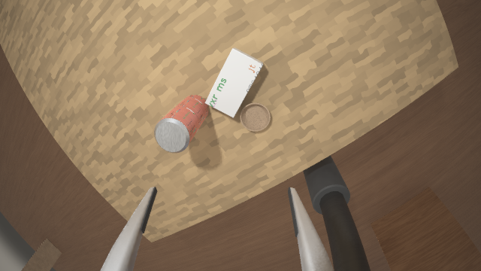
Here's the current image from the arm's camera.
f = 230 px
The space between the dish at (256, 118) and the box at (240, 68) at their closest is 0.8 cm.
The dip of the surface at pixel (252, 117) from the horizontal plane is 0°.
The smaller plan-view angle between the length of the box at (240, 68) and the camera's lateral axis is 62°.
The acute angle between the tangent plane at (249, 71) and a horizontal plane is 0°.
